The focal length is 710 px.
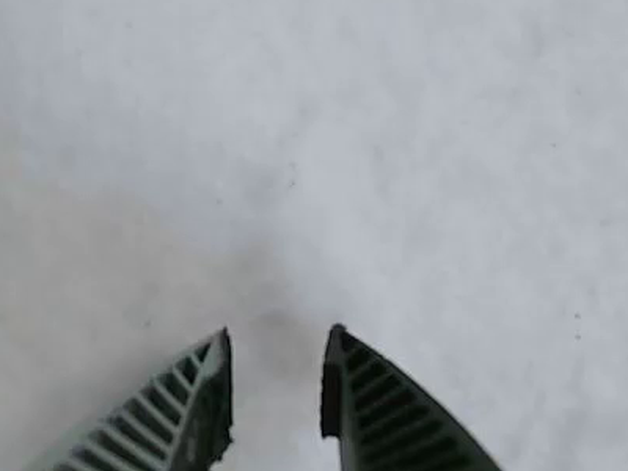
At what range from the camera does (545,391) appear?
14.3 centimetres

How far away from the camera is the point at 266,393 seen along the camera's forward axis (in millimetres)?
142

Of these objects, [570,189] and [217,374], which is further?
[570,189]

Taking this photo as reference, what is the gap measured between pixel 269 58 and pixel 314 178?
2.5 cm

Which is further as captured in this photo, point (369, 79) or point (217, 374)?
point (369, 79)

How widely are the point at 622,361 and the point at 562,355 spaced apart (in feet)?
0.038

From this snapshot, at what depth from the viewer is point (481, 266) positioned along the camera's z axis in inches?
5.60

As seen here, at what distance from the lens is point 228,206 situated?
141mm

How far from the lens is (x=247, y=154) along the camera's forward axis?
14.1cm

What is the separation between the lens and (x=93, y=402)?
14.2 cm

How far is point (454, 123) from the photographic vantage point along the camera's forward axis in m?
0.141

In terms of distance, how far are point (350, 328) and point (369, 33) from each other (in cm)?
5.9

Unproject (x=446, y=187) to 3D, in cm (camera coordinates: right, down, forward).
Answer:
(2.6, -0.9, 14.2)

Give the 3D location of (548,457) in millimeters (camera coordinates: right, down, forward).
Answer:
(46, 44, 144)

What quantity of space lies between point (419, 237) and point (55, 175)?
74mm

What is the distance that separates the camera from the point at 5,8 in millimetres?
139

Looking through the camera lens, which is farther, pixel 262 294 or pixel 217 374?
pixel 262 294

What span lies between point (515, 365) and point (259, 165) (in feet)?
0.210

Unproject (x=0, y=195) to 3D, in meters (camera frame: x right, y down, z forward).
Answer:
(-0.063, -0.008, 0.140)

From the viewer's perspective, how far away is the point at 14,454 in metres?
0.142

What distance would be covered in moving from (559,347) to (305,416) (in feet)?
0.170
